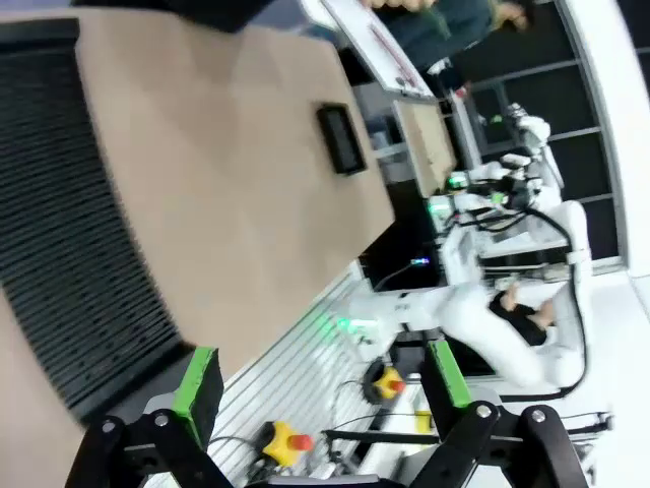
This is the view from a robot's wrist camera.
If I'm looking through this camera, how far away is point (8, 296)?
Around 26.7 centimetres.
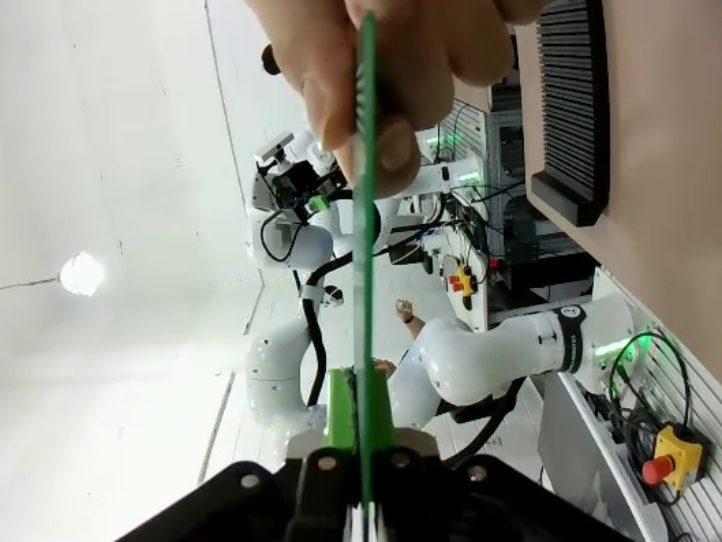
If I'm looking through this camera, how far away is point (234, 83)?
Around 423.8 centimetres.
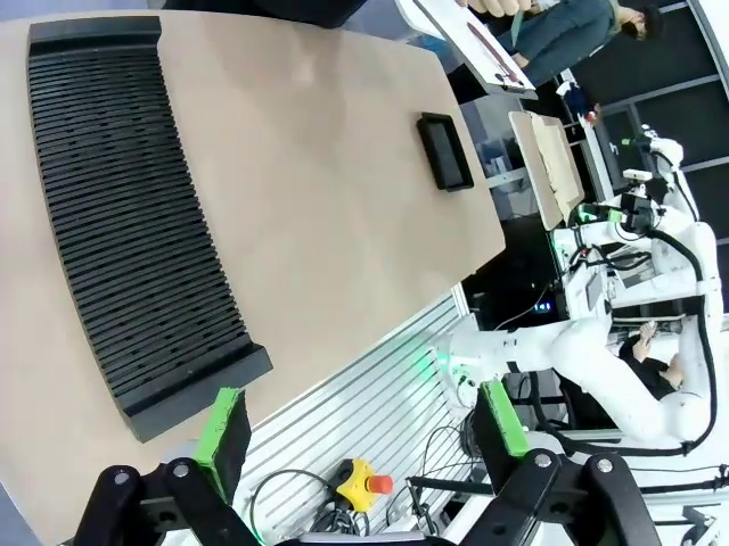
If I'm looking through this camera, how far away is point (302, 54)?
Around 65.7 centimetres.
